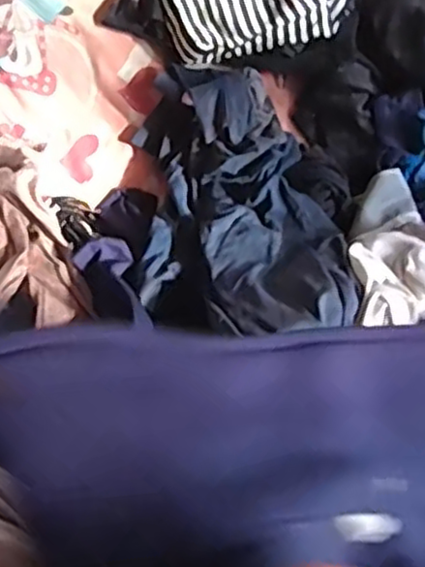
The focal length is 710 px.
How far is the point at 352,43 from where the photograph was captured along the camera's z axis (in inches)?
34.39

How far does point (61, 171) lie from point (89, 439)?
764mm

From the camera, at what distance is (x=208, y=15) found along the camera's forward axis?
89.0cm

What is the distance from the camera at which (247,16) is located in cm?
88.9

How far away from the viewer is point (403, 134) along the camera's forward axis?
87.0 centimetres

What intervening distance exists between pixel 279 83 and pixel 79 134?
0.277m

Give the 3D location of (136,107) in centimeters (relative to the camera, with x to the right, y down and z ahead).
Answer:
(-10.3, -23.8, 92.5)

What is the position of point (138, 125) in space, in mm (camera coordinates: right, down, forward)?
(-98, -212, 919)

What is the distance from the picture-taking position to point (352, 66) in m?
0.884

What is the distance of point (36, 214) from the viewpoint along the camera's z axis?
0.799 metres

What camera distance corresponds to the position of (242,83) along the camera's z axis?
0.839m

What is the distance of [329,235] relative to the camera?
0.774m

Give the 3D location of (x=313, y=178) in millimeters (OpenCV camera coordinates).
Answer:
(115, -124, 818)

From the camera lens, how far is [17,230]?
801 millimetres
